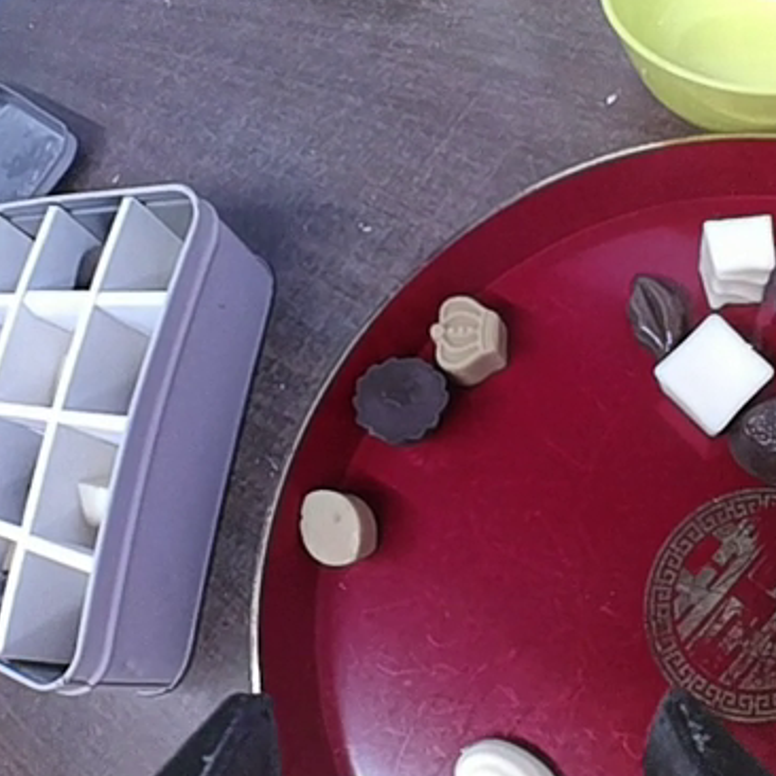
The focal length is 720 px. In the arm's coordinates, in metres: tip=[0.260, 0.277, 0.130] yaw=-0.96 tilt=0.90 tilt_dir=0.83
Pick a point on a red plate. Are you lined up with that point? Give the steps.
Red plate: pixel (503, 615)
Going straight down, the gripper lands at: (565, 698)
Offset right in the picture ≈ -0.018 m
Offset up in the picture ≈ 0.027 m
Picture right, in the arm's axes = (cos(yaw), sin(yaw)) = (cos(-0.96), sin(-0.96)) = (0.574, -0.819)
Picture up, in the arm's axes = (-sin(yaw), cos(yaw)) = (0.819, 0.574)
Move = offset right * picture right + offset up * picture up = -0.018 * (0.574, -0.819) + 0.027 * (0.819, 0.574) = (0.012, 0.030) m
New position = tip + move = (0.260, 0.277) + (0.012, 0.030) = (0.272, 0.307) m
Distance to move = sqrt(0.012^2 + 0.030^2) = 0.032 m
Lined up (within 0.02 m)? 0.032 >= 0.02, so no
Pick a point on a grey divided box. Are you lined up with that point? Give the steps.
Grey divided box: pixel (83, 393)
Going straight down, the gripper lands at: (565, 698)
Offset right in the picture ≈ -0.157 m
Offset up in the picture ≈ 0.099 m
Picture right, in the arm's axes = (cos(yaw), sin(yaw)) = (cos(-0.96), sin(-0.96)) = (0.574, -0.819)
Picture up, in the arm's axes = (-sin(yaw), cos(yaw)) = (0.819, 0.574)
Move = offset right * picture right + offset up * picture up = -0.157 * (0.574, -0.819) + 0.099 * (0.819, 0.574) = (-0.009, 0.185) m
New position = tip + move = (0.260, 0.277) + (-0.009, 0.185) = (0.251, 0.462) m
Distance to move = sqrt((-0.009)^2 + 0.185^2) = 0.185 m
Lined up (within 0.02 m)? 0.185 >= 0.02, so no
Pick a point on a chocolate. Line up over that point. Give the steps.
Chocolate: pixel (399, 393)
Going straight down, the gripper lands at: (565, 698)
Offset right in the picture ≈ -0.044 m
Offset up in the picture ≈ 0.096 m
Picture right, in the arm's axes = (cos(yaw), sin(yaw)) = (cos(-0.96), sin(-0.96)) = (0.574, -0.819)
Picture up, in the arm's axes = (-sin(yaw), cos(yaw)) = (0.819, 0.574)
Move = offset right * picture right + offset up * picture up = -0.044 * (0.574, -0.819) + 0.096 * (0.819, 0.574) = (0.053, 0.091) m
New position = tip + move = (0.260, 0.277) + (0.053, 0.091) = (0.313, 0.368) m
Distance to move = sqrt(0.053^2 + 0.091^2) = 0.105 m
Lined up before moving (within 0.02 m)? 0.105 >= 0.02, so no
